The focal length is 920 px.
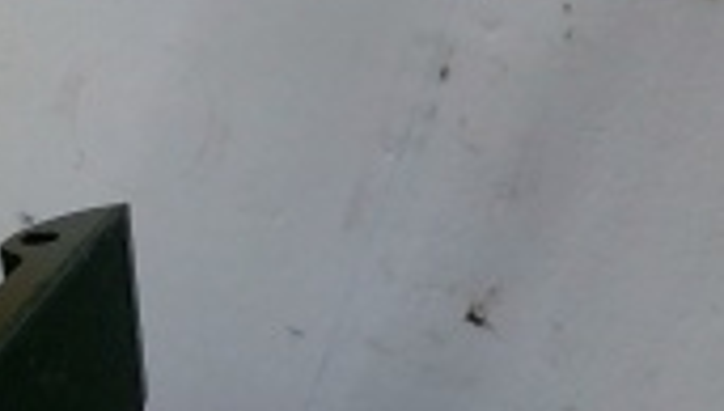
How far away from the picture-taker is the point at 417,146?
0.947 feet

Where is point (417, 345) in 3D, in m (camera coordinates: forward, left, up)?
(0.287, -0.017, -0.044)

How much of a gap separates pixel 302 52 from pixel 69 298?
0.704 feet

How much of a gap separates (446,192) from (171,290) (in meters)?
0.096

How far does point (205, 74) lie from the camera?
304mm

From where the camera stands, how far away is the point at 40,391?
0.083 metres

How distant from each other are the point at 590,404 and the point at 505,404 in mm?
26

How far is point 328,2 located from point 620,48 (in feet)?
0.302

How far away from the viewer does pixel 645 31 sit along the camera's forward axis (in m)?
0.275

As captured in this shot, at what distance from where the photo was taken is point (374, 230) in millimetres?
291

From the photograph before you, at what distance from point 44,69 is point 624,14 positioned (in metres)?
0.191

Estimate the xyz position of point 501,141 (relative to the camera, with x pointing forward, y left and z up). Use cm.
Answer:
(28.3, -4.3, 1.9)

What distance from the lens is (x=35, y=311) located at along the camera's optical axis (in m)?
0.083

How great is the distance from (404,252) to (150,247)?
0.085 m

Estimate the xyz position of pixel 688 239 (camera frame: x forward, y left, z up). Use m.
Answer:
(0.271, -0.097, -0.010)

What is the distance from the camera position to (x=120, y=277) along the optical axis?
113 mm

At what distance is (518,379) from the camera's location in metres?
0.280

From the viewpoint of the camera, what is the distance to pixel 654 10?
0.275 meters
